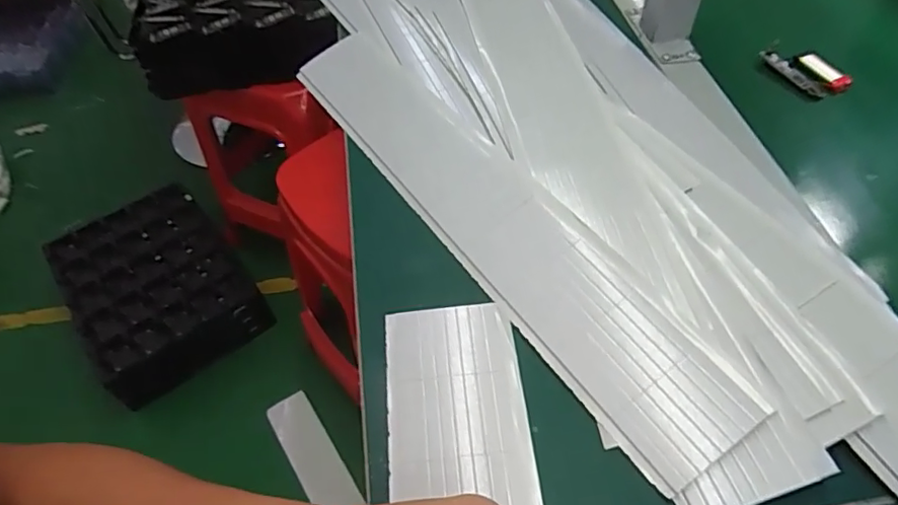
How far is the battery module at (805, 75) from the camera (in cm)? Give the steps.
Edges: (759, 53), (852, 82)
Real size: about 8.9 cm
Apparent size = sqrt((852 - 759)^2 + (82 - 53)^2) = 97 px
Focal length: about 570 px
Distance = focal length * real size / apparent size = 570 * 8.9 / 97 = 52.3 cm
